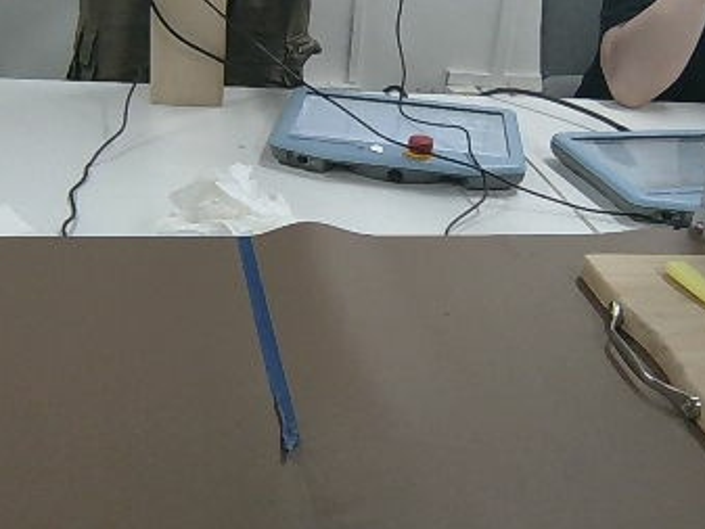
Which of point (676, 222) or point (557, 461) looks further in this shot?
point (676, 222)

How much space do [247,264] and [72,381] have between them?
169 millimetres

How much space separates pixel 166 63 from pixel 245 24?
37.5 cm

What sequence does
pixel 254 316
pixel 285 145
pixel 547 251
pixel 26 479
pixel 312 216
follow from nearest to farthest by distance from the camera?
pixel 26 479, pixel 254 316, pixel 547 251, pixel 312 216, pixel 285 145

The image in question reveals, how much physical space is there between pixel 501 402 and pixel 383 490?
0.350ft

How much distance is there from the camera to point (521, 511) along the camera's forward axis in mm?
474

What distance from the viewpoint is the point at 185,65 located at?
1.25 metres

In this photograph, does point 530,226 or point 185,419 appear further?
point 530,226

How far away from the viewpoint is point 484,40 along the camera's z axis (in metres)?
2.71

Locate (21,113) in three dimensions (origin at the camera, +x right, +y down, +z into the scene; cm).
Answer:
(-39.9, -18.3, 118.1)

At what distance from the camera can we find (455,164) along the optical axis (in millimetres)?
1080

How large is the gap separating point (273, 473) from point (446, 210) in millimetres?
600

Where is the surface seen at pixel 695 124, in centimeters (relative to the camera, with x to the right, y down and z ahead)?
(50.7, -20.7, 141.2)

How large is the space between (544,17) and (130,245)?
145.6cm

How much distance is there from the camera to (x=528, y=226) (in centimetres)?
102.4

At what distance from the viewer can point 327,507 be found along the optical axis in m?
0.47

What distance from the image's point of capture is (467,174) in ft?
3.54

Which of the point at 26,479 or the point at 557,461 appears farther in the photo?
the point at 557,461

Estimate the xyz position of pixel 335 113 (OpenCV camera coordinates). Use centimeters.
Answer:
(-2.1, -18.8, 120.2)

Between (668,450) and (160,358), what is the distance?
286 millimetres

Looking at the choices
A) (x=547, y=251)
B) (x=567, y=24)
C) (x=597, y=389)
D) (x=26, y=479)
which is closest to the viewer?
(x=26, y=479)

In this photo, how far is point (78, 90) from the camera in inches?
50.39

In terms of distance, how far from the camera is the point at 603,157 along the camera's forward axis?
3.815ft
